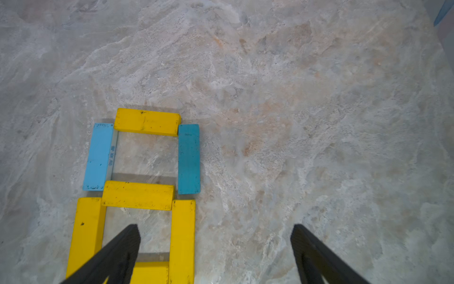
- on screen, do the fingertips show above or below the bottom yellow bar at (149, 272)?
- In the shot, the fingertips are above the bottom yellow bar at (149, 272).
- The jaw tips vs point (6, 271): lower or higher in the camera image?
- In the camera image, the jaw tips appear higher than point (6, 271).
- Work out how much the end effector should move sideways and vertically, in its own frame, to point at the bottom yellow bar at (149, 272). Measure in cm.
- Aligning the claw with the bottom yellow bar at (149, 272) in the tool frame takes 8.3 cm left and 12.9 cm down.
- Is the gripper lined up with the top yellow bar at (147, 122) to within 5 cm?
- No
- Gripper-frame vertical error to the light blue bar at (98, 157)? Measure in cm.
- The TCP, moving up or down in the gripper's own frame to center on the light blue bar at (98, 157), needs to go 2.7 cm down.
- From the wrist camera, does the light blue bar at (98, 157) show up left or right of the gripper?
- Should be left.
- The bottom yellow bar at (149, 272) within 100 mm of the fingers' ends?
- No
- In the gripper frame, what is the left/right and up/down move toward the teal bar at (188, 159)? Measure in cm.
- In the gripper frame, pointing the fingers straight at the teal bar at (188, 159) calls for a shift of 4.2 cm left and 3.0 cm down.
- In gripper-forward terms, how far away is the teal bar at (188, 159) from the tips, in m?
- 0.125 m more.
